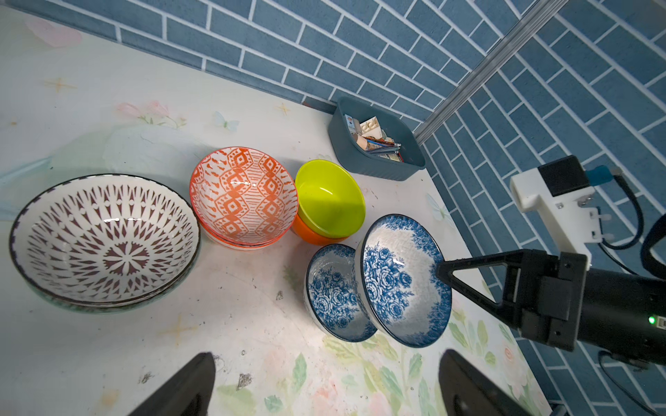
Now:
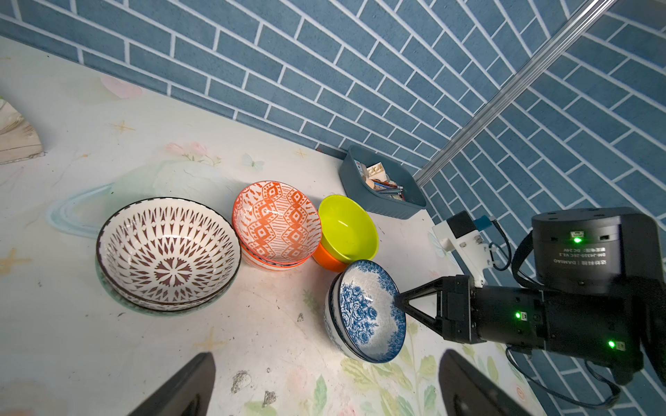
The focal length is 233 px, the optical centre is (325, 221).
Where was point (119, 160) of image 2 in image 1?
[56, 128]
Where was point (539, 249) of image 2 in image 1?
moved
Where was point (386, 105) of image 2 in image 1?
[382, 45]
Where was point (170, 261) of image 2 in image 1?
[122, 246]
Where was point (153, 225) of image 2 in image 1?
[95, 207]
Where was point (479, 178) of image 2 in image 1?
[487, 131]
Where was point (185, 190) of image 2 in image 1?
[143, 160]
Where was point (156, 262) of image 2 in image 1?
[105, 248]
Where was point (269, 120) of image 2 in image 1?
[244, 70]
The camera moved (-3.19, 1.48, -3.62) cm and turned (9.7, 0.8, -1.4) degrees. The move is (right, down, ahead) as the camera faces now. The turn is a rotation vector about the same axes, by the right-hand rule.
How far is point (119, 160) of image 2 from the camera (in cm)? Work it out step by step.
Match in image 1: (56, 128)
Lens distortion: small
With the camera's turn undone = (56, 128) rotated by (-9.7, -0.8, 1.4) degrees = (65, 164)
Shift in x = 65 - 119 = -54 px
Pixels from centre = 65 - 325 = -260 px
Depth = (focal length * move right - pixels from centre * move ahead) / shift = (233 * (-3.19) - (-260) * (-3.62)) / (-54) = (-743.27 - 941.2) / (-54) = -1684.47 / (-54) = 31.2 cm
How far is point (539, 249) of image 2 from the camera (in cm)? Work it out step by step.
Match in image 1: it moved, so can't triangulate
Estimated depth ~ 20.1 cm
